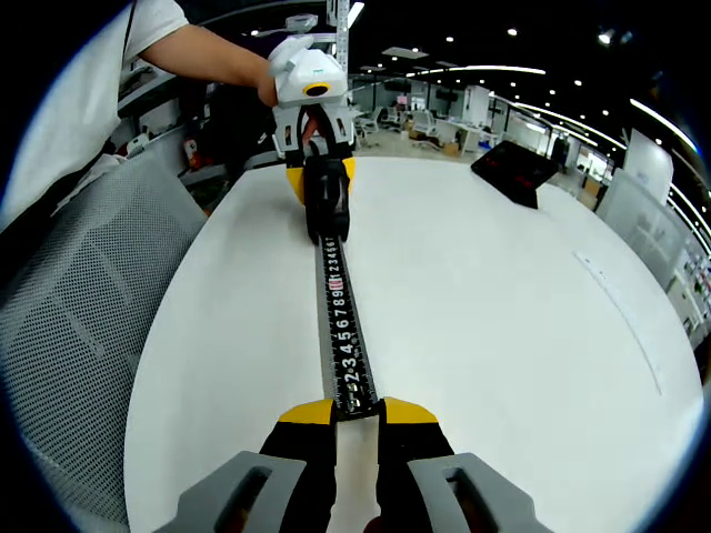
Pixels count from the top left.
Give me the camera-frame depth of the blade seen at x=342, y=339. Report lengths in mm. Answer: 148 millimetres
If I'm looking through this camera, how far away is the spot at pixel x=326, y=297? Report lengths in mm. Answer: 177 millimetres
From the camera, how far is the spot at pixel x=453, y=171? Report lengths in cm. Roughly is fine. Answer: 49 centimetres
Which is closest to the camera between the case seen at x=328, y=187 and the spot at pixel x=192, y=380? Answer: the spot at pixel x=192, y=380
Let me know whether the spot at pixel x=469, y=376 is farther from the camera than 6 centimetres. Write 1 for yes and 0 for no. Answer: 1
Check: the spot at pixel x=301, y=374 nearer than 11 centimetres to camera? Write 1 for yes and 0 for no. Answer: 0
